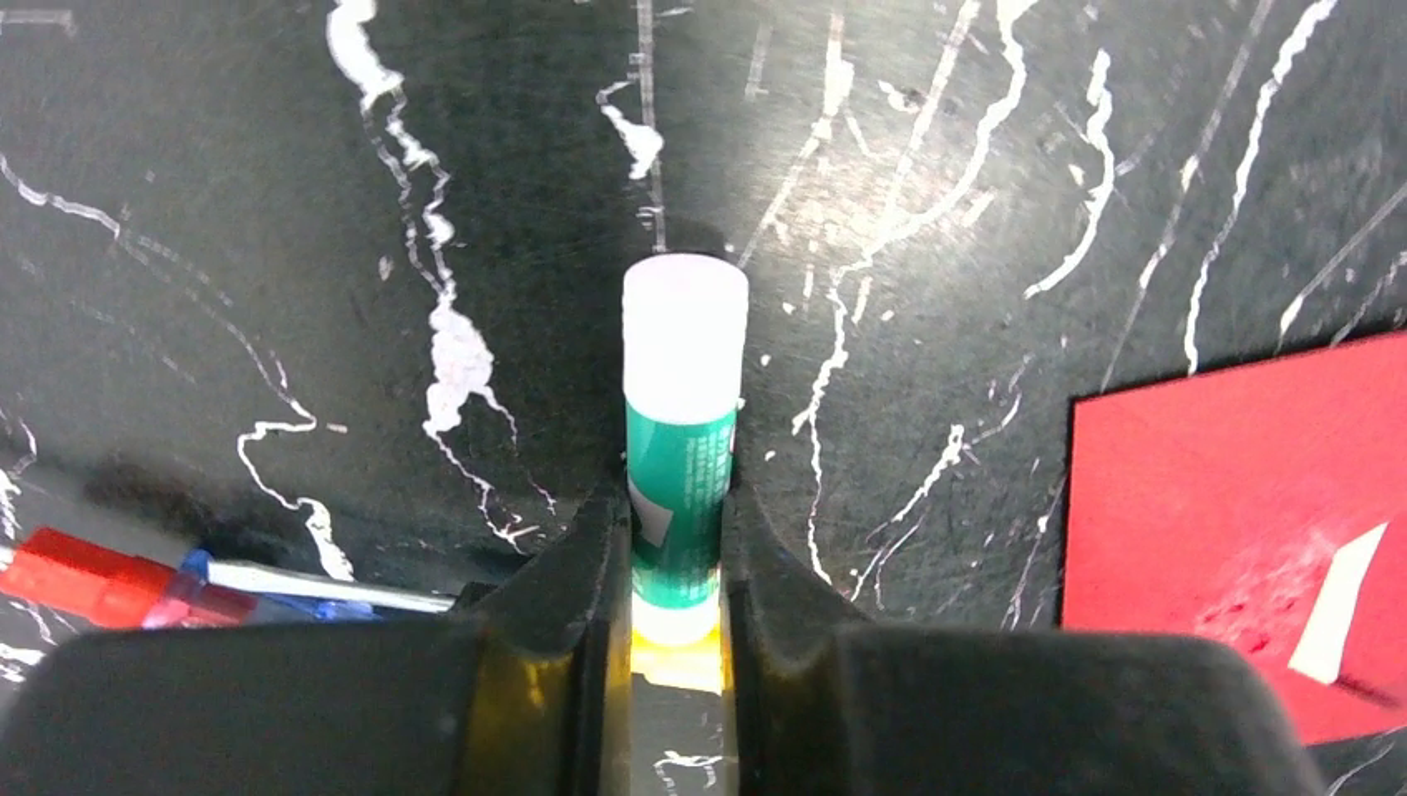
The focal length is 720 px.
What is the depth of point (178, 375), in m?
0.13
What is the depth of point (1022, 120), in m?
0.11
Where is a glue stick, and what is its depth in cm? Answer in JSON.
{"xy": [686, 291], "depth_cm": 11.0}
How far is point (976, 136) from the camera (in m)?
0.11
